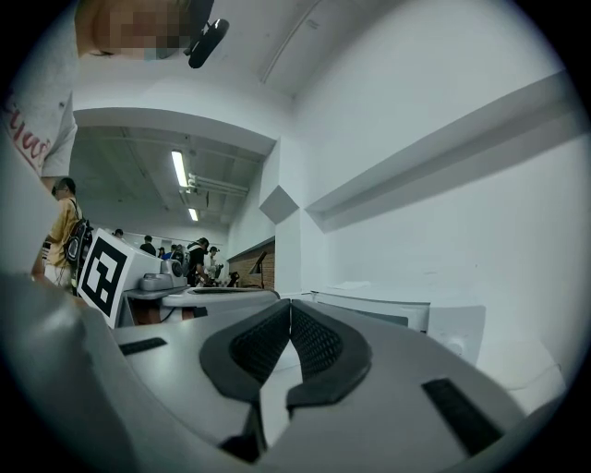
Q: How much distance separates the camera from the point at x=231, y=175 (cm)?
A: 291.1 centimeters
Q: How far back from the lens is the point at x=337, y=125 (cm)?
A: 70.5 centimeters
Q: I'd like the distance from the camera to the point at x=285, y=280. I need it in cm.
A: 94.2 centimeters
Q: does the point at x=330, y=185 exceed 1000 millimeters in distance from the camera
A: no
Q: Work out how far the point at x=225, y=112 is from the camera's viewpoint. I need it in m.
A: 0.862 meters
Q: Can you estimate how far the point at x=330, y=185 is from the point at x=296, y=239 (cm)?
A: 38.9 centimeters
